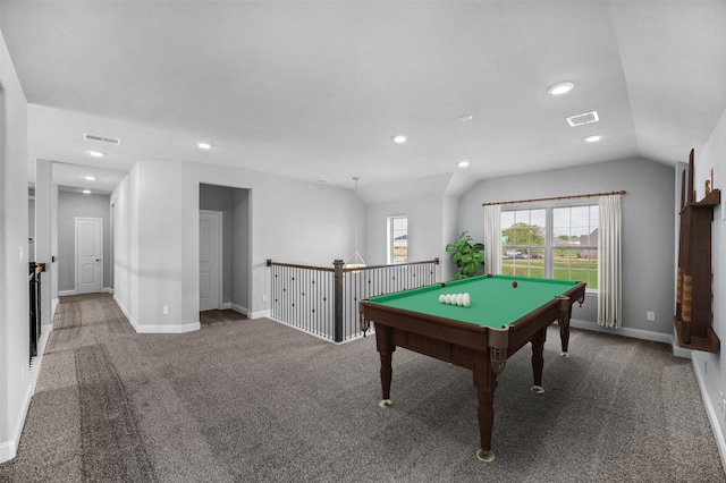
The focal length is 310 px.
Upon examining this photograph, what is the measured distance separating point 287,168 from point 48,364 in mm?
3878

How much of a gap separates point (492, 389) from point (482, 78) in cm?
217

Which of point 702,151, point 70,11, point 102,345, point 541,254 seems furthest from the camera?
point 541,254

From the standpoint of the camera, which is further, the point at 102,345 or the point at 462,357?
the point at 102,345

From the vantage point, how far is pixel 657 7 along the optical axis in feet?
4.80

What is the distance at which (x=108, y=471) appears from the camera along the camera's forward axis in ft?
6.15

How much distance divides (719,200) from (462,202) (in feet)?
13.8

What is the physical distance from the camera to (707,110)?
2273 mm

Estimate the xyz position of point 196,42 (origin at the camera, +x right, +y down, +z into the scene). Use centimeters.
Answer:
(-102, -122, 192)

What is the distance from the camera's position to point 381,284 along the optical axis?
5.79m

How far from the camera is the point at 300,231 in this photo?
6285 mm

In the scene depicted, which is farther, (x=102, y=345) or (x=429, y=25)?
(x=102, y=345)

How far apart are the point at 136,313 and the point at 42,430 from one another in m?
2.87

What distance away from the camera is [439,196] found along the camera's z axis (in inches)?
242

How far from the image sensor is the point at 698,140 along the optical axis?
9.30 ft

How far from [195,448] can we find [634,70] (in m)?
3.85

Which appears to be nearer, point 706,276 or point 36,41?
point 36,41

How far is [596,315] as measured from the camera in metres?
4.81

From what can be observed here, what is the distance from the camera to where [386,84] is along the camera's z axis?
2436mm

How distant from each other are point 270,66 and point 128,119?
1.96 metres

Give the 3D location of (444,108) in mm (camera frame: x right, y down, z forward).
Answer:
(743, -1221, 2871)

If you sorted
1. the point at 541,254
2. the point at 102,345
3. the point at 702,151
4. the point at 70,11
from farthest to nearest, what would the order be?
the point at 541,254, the point at 102,345, the point at 702,151, the point at 70,11

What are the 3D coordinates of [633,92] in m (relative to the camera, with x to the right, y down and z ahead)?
(2.10, -1.16, 2.43)
